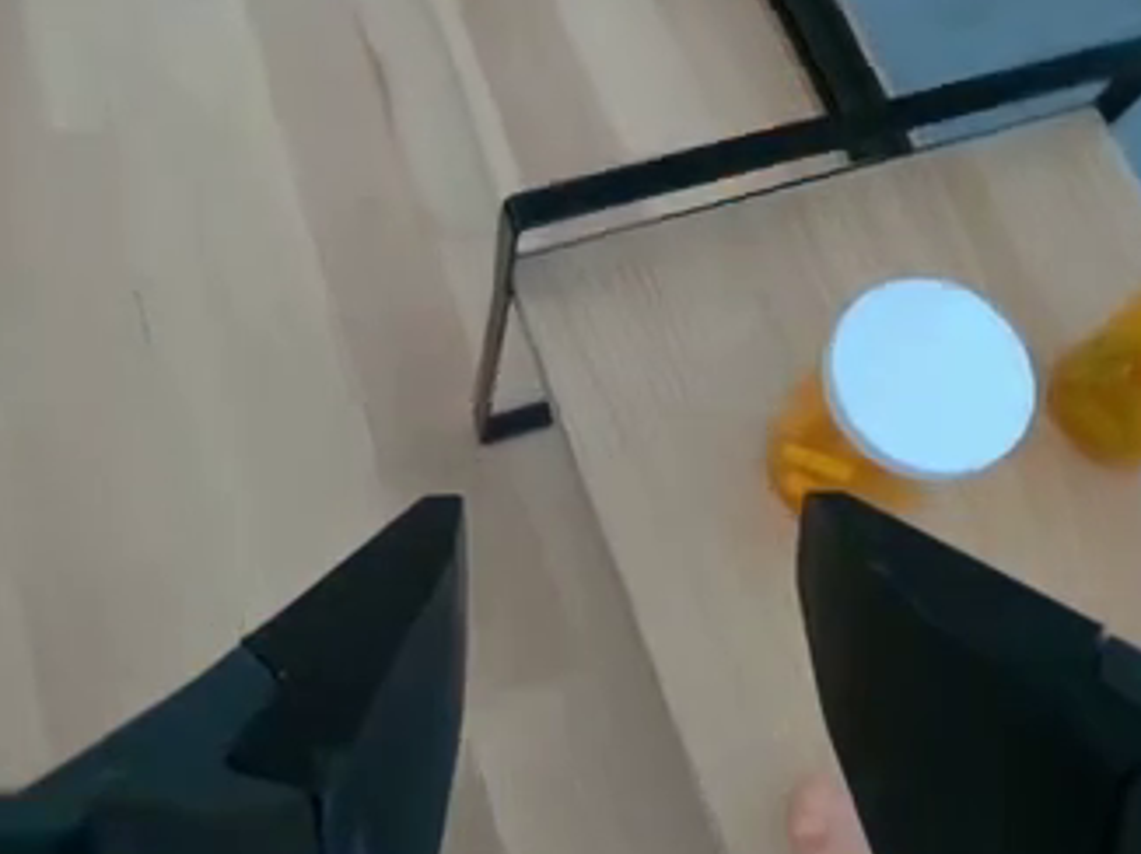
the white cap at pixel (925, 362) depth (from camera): 9.7 inches
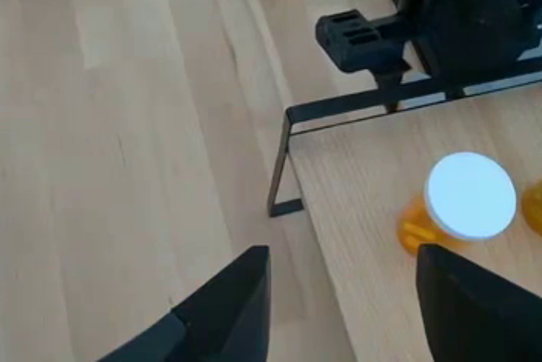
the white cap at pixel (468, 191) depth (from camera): 9.7 inches
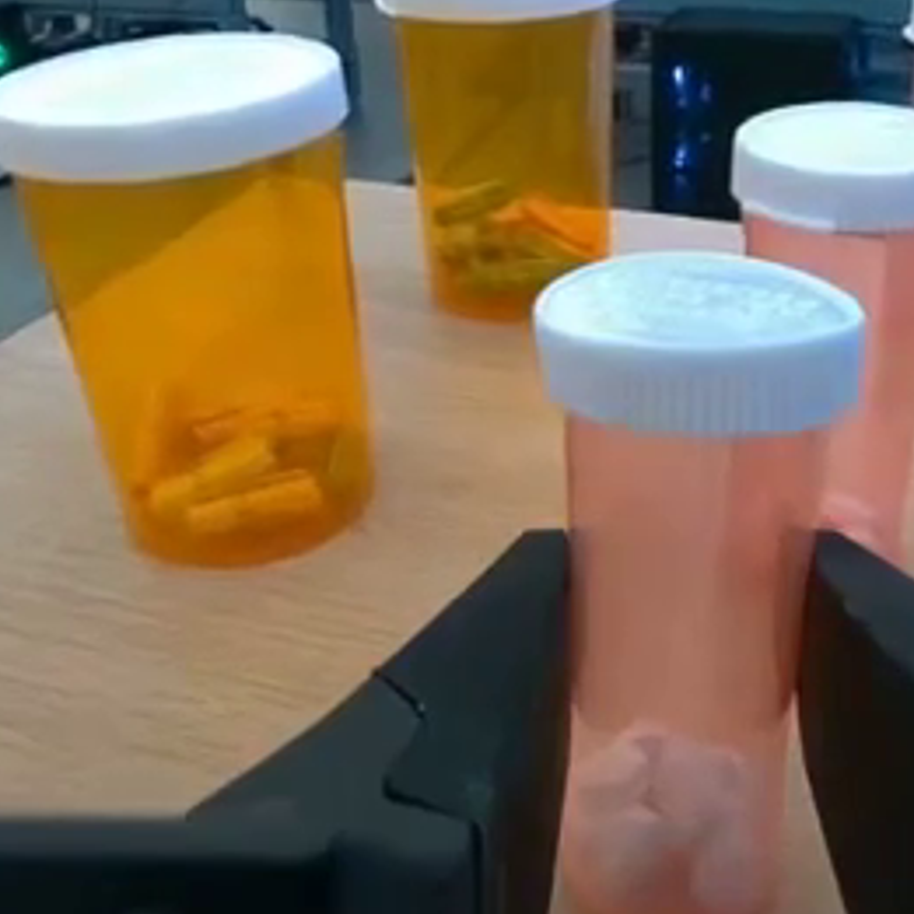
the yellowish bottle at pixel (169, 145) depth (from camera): 5.3 inches
